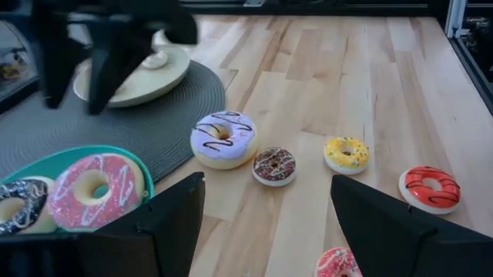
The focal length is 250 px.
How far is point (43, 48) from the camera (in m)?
0.206
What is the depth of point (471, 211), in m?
0.230
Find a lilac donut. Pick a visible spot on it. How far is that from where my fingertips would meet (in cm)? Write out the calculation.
Where the fingertips would meet: at (271, 184), depth ≈ 11.0 cm
Lilac donut: at (233, 137), depth ≈ 28.6 cm
Forward = object depth - fingertip depth = 28.6 - 11.0 = 17.6 cm
Right of the fingertips ≈ -2.7 cm
Down from the fingertips ≈ -2.4 cm
Straight-line distance = sqrt(forward^2 + right^2 + down^2) = sqrt(17.6^2 + (-2.7)^2 + (-2.4)^2) = 18.0 cm
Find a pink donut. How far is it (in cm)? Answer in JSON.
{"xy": [82, 212], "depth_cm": 22.0}
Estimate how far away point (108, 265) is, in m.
0.041
